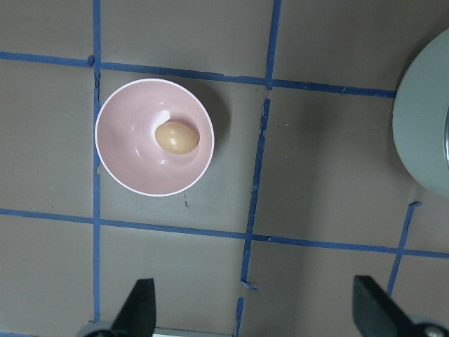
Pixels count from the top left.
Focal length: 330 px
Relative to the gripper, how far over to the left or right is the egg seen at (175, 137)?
Looks like 82 mm left.
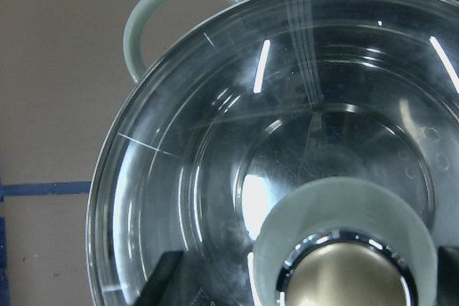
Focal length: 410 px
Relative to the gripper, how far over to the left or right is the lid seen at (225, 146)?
Looks like 46 mm left.
